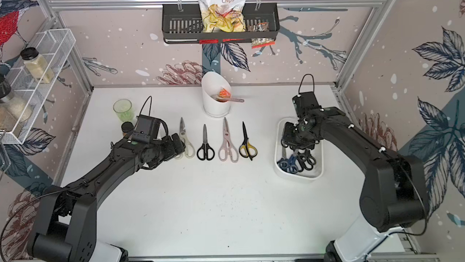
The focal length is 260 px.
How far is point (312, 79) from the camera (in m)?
0.817
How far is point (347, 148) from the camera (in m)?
0.575
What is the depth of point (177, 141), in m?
0.821
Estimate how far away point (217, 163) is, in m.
0.986
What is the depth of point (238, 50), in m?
1.163
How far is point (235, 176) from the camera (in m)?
0.944
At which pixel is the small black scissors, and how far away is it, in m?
(206, 152), 1.000 m
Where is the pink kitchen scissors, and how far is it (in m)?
(228, 152), 1.003 m
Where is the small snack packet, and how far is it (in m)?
(257, 43), 0.910 m
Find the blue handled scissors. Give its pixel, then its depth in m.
(288, 165), 0.948 m
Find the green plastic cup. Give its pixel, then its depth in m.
(125, 106), 1.100 m
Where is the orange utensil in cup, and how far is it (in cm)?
(224, 96), 108.6 cm
